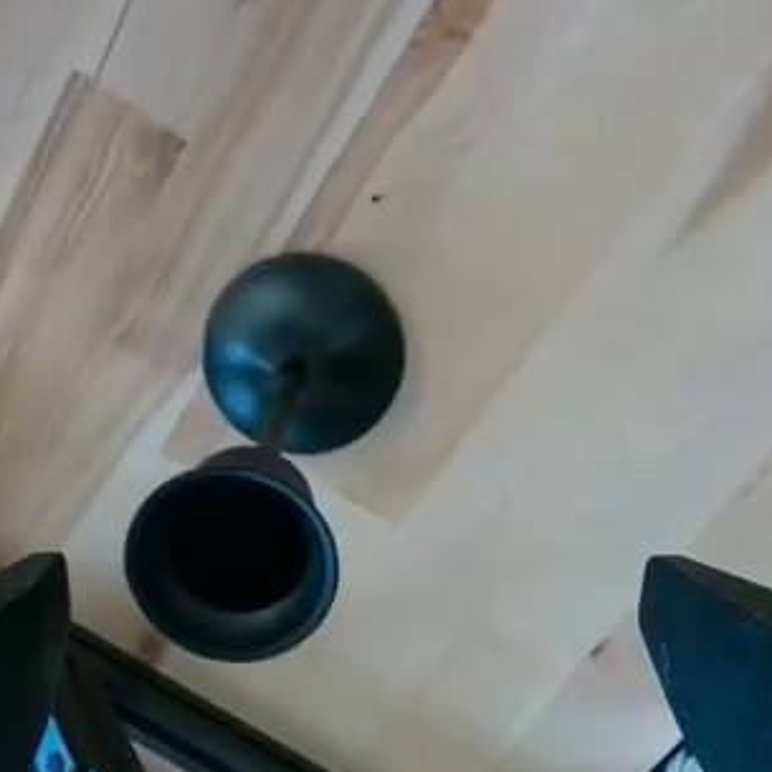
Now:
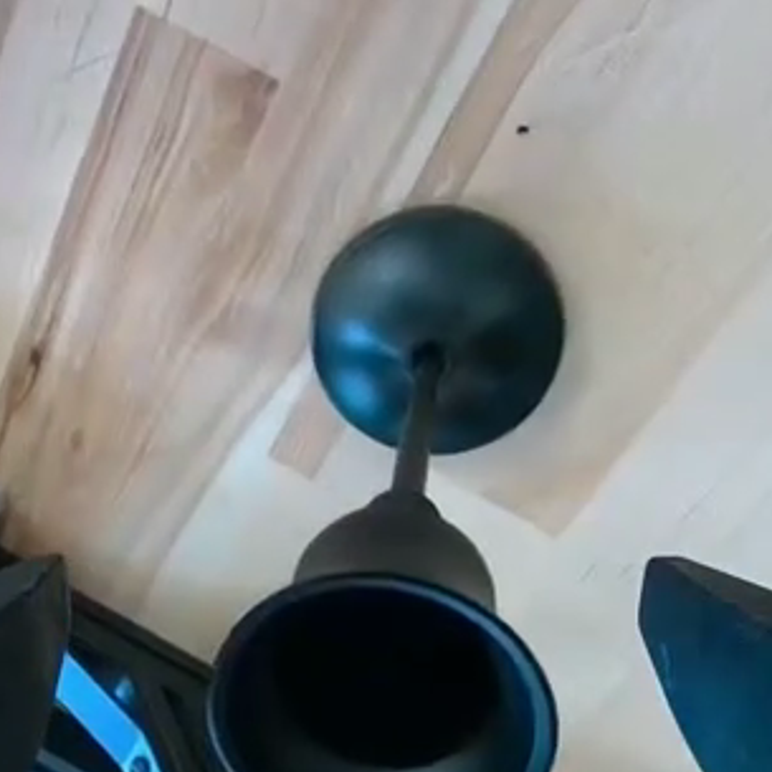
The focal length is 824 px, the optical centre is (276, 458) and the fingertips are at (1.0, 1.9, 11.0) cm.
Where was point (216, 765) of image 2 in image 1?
[100, 708]
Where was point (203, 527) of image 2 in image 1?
[102, 511]
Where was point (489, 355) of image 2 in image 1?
[344, 374]
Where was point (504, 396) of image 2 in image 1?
[356, 408]
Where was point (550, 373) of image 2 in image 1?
[392, 392]
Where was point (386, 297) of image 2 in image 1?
[264, 320]
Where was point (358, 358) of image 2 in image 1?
[239, 369]
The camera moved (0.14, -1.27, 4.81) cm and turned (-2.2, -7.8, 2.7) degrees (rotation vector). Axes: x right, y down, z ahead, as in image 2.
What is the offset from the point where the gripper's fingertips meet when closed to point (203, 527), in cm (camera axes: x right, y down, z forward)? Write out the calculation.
Match in image 1: (102, 511)
Lens distortion: small
Without the rotation = (102, 511) rotated by (2.2, 7.8, -2.7) degrees = (219, 484)
Parallax in y = 484 - 527 = -43 px
Pixels from centre = 484 - 458 = 26 px
Depth = (focal length * move down - pixels from centre * move ahead) / parallax = (824 * (-1.27) - 26 * 4.81) / (-43) = (-1046.48 - 125.06) / (-43) = -1171.54 / (-43) = 27.2 cm
Right of the camera = (x - centre x) * depth / focal length = (203 - 276) * 27.2 / 824 = -2.4 cm
Down from the camera = (y - centre y) * depth / focal length = (527 - 458) * 27.2 / 824 = 2.3 cm
Offset = (right, down, depth) - fingertips = (-2.4, 2.3, 27.2) - (1.0, 1.9, 11.0) = (-3.4, 0.4, 16.2) cm
Would closing now pinch that exact spot? no
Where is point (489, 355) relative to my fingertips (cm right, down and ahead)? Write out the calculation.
Match in image 1: (344, 374)
Lens distortion: small
Without the rotation = (344, 374) rotated by (2.2, 7.8, -2.7) degrees = (455, 334)
Parallax in x = 455 - 489 = -34 px
Pixels from centre = 455 - 276 = 179 px
Depth = (focal length * move right - pixels from centre * move ahead) / parallax = (824 * 0.14 - 179 * 4.81) / (-34) = (115.36 - 860.99) / (-34) = -745.63 / (-34) = 21.9 cm
Right of the camera = (x - centre x) * depth / focal length = (489 - 276) * 21.9 / 824 = 5.7 cm
Down from the camera = (y - centre y) * depth / focal length = (355 - 458) * 21.9 / 824 = -2.7 cm
Offset = (right, down, depth) - fingertips = (5.7, -2.7, 21.9) - (1.0, 1.9, 11.0) = (4.7, -4.6, 10.9) cm
Would closing now pinch that exact spot? no
